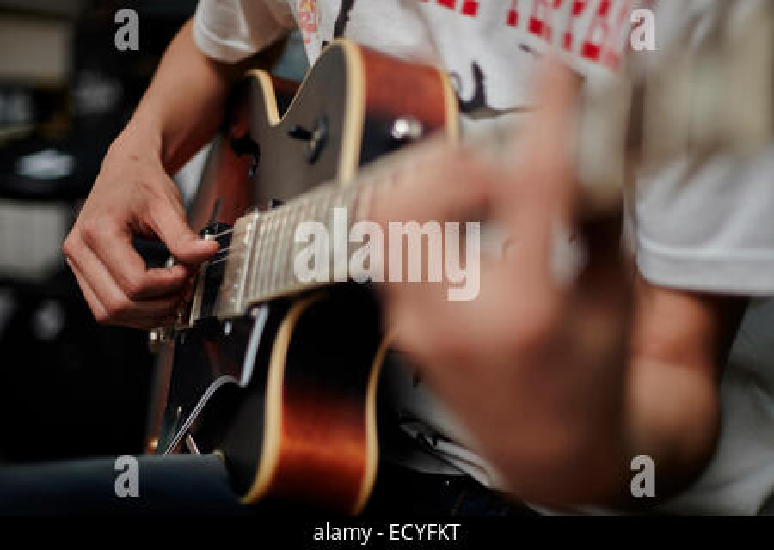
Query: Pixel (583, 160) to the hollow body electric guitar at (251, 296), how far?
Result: 268 millimetres
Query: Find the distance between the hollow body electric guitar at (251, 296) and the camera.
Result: 645 millimetres
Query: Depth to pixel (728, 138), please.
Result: 401 millimetres
